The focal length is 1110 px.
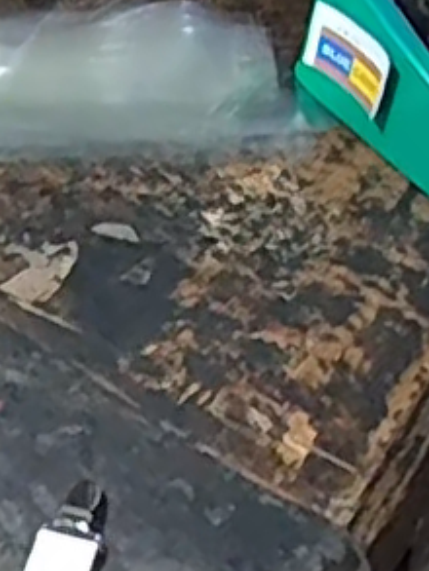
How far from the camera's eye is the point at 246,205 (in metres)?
0.674

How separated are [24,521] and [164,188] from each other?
0.811 ft

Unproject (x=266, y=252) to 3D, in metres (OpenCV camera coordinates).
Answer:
(0.030, -0.019, 0.643)

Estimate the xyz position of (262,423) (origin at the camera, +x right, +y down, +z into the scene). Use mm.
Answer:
(23, 67, 556)

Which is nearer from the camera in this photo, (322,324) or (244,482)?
(244,482)

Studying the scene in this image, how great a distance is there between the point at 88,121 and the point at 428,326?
0.262 meters

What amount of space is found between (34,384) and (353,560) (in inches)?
6.83

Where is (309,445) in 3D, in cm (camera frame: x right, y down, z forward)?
(4.5, 7.6, 54.8)

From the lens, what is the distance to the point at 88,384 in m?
0.561

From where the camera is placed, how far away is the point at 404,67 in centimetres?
68.1

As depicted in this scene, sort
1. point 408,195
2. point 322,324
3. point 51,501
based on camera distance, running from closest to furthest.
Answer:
1. point 51,501
2. point 322,324
3. point 408,195

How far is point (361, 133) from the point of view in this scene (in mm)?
724

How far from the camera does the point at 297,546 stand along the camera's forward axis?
50.0 centimetres

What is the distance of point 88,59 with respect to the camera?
0.761 m

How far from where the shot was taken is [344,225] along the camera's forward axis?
0.665m

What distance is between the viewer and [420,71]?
0.673 meters

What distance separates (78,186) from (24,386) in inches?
6.34

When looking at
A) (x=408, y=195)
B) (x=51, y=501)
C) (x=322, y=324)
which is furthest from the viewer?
(x=408, y=195)

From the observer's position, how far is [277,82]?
30.18 inches

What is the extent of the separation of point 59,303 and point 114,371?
5.6cm

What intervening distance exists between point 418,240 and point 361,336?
0.087 metres

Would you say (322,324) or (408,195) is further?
(408,195)

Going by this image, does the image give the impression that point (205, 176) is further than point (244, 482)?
Yes
